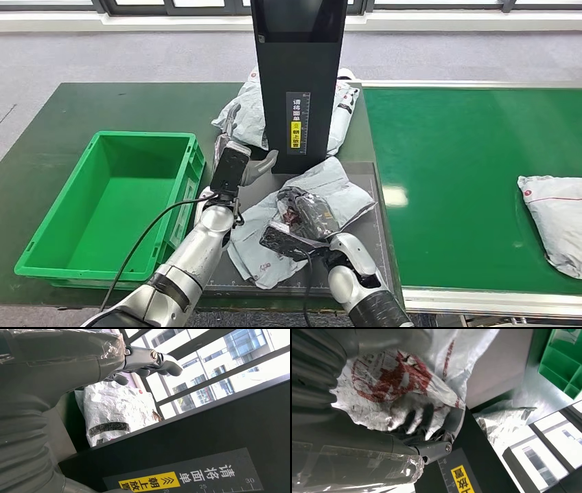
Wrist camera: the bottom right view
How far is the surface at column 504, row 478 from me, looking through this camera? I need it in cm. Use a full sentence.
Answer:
The surface at column 504, row 478 appears at a camera distance of 21.4 cm.
